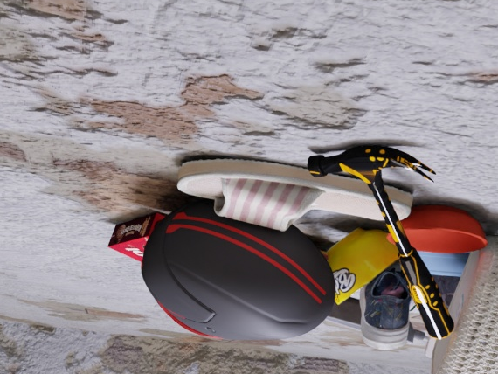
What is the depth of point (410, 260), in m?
0.86
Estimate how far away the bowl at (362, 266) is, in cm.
107.2
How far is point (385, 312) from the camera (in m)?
1.12
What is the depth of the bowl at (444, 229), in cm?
97.6
